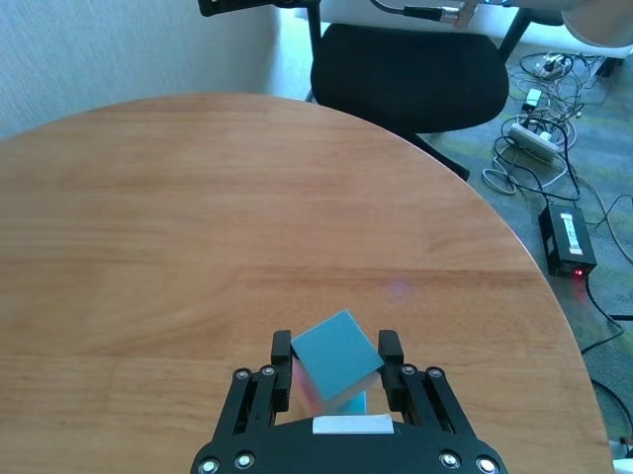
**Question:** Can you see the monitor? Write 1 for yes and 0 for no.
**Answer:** 0

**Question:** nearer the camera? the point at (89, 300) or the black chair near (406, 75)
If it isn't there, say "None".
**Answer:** point at (89, 300)

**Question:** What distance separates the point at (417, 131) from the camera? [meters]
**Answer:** 1.052

